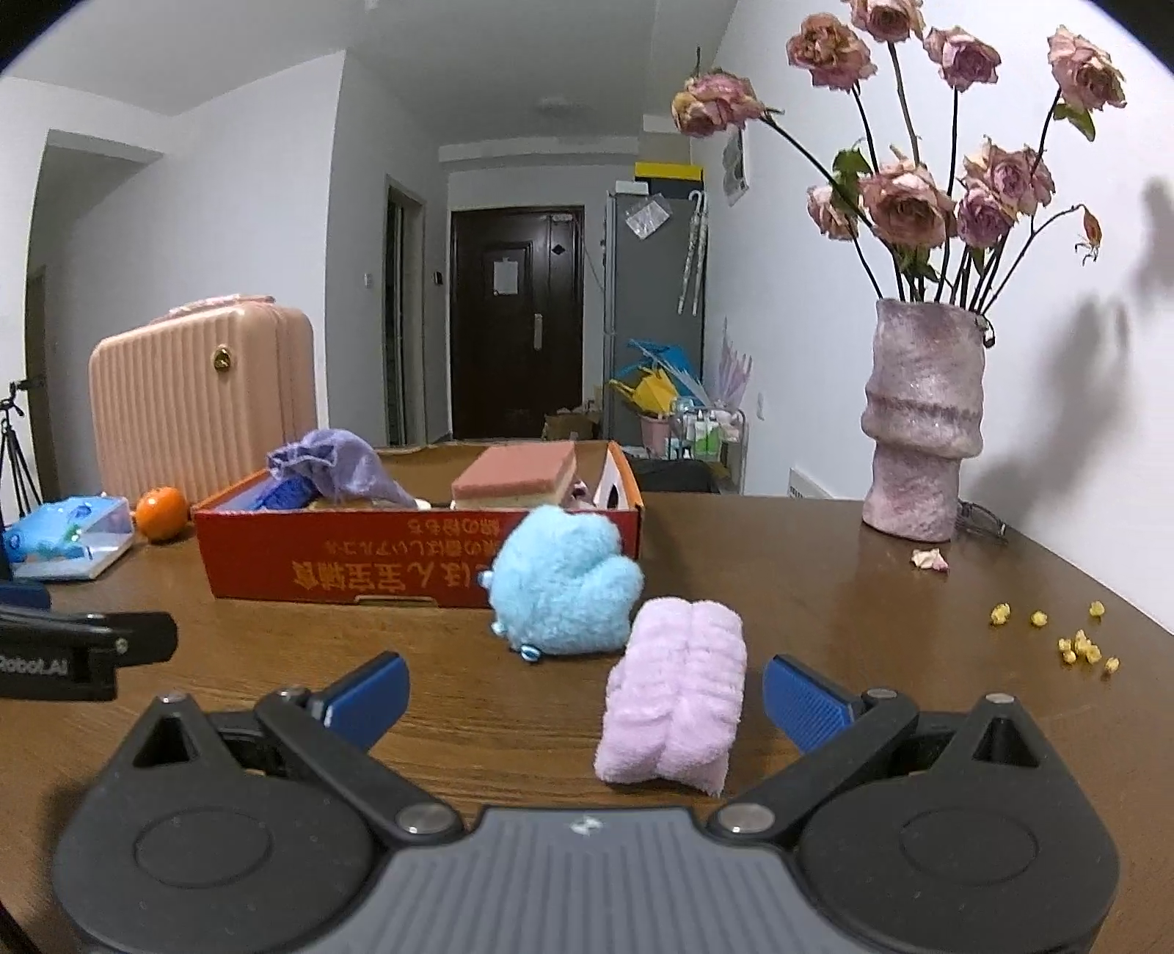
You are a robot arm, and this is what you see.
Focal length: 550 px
Turn this picture upside down. Is the petal then on the right or left of the fluffy light-blue plush?
[a] right [b] left
Answer:
[b] left
If the camera were centred on the purple drawstring pouch and should pan to centre the fluffy light-blue plush, which pan direction would be an error, right or left?
[a] right [b] left
Answer:
[b] left
Sliding the petal away from the purple drawstring pouch? Push it left or right, as the camera sees it?
[a] left [b] right
Answer:
[b] right
